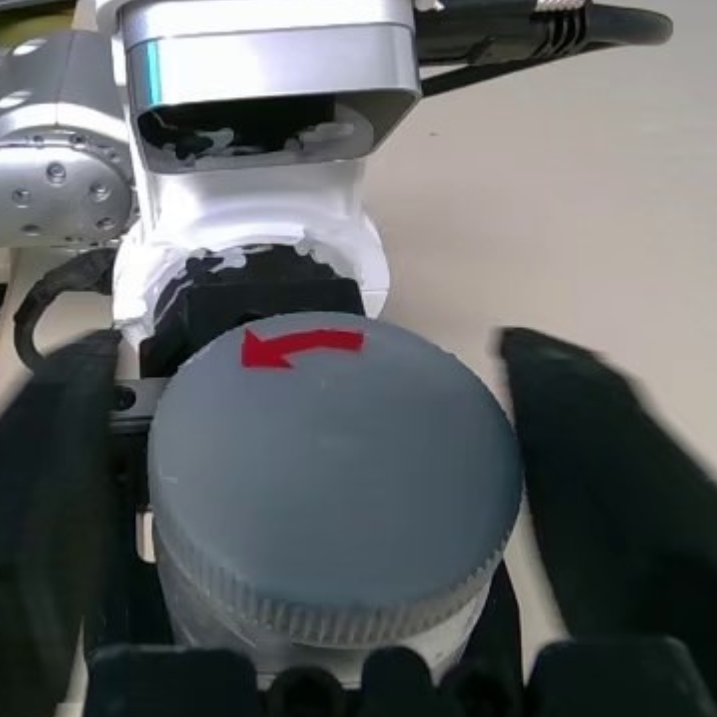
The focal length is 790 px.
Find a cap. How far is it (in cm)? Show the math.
Location: (334, 468)
Edge pixels: (150, 480), (520, 480)
Span in the image = 520 − 150 = 370 px
Actual span ≈ 5.1 cm
Distance = focal length × actual span / span in the image = 790 × 5.1 / 370 = 10.9 cm
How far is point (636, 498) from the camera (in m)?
0.085
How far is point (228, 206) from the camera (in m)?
0.177
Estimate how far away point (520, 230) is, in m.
0.410
